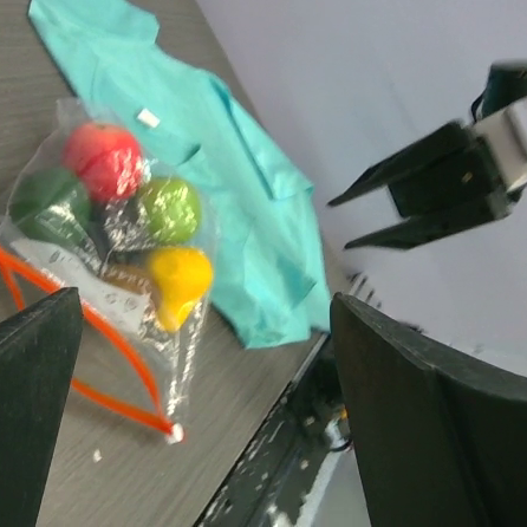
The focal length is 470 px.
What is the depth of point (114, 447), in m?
0.405
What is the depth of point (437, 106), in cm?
74.2
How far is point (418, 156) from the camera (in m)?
0.383
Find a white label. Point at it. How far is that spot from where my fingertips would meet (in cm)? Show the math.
Where the fingertips would meet: at (205, 298), depth ≈ 14.9 cm
White label: at (123, 307), depth ≈ 40.2 cm
Forward = object depth - fingertip depth = 40.2 - 14.9 = 25.3 cm
Right of the fingertips ≈ -7.5 cm
Down from the fingertips ≈ 3.7 cm
Straight-line distance = √(forward² + right² + down²) = √(25.3² + (-7.5)² + 3.7²) = 26.6 cm
